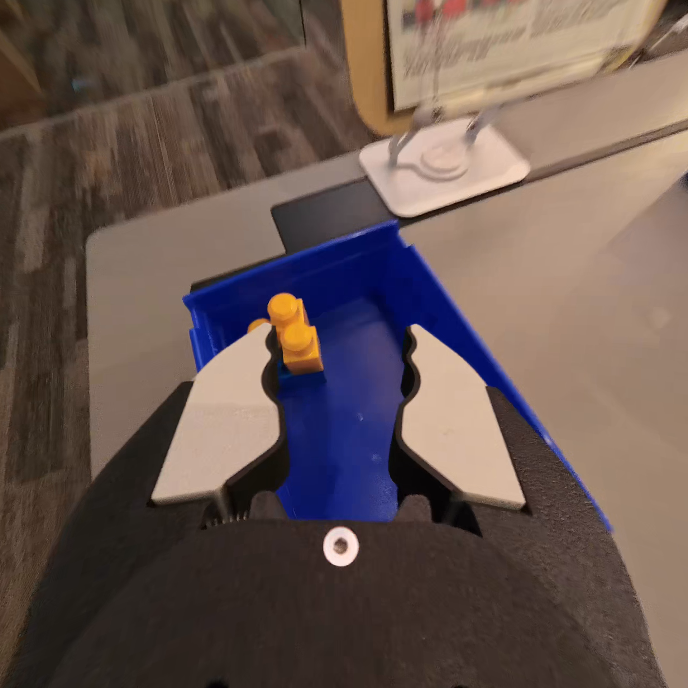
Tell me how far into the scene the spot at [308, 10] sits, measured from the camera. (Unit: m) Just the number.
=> 2.333
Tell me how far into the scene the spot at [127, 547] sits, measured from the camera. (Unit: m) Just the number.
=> 0.052
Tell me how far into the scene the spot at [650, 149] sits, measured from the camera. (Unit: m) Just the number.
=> 0.443
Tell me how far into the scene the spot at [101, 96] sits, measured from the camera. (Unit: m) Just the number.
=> 1.999
